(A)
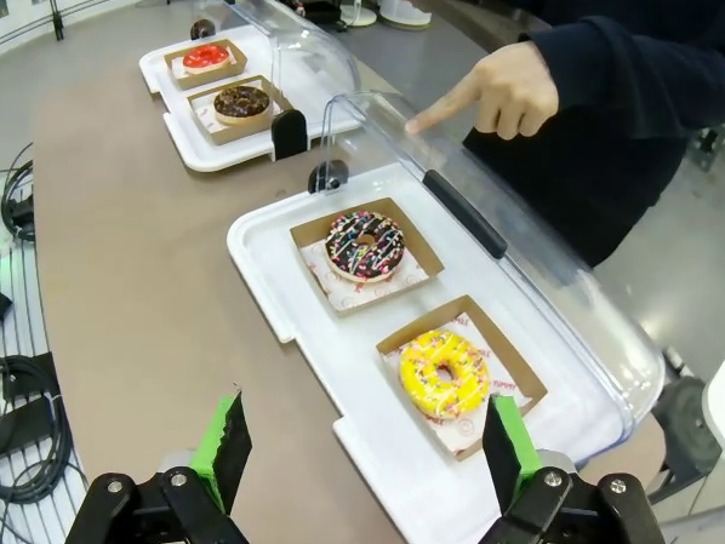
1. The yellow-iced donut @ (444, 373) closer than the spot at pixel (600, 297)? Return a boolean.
False
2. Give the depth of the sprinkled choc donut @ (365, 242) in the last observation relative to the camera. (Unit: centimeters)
51.5 centimetres
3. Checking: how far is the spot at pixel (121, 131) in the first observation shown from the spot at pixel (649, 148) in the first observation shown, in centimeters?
81.0 centimetres
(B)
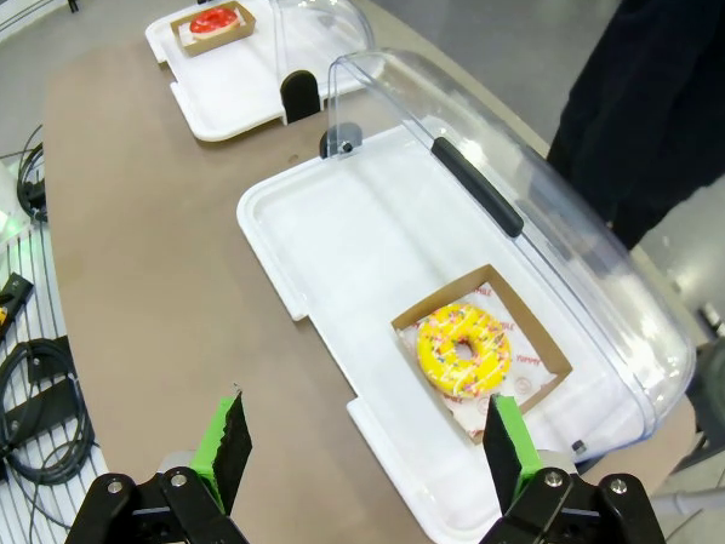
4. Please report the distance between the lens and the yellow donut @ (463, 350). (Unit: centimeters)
40.8 centimetres
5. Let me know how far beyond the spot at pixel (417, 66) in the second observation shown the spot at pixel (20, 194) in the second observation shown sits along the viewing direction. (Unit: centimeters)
27.9 centimetres
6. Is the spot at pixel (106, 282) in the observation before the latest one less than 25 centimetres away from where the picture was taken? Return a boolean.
False
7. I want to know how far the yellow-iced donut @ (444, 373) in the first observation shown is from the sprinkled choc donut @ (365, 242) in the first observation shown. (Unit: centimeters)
17.7 centimetres
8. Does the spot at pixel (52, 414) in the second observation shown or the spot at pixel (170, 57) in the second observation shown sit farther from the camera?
The spot at pixel (170, 57) in the second observation shown
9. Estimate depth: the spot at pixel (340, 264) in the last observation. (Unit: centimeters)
48.0 centimetres
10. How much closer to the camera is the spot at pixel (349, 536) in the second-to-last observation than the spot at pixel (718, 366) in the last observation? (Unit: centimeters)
59.7 centimetres
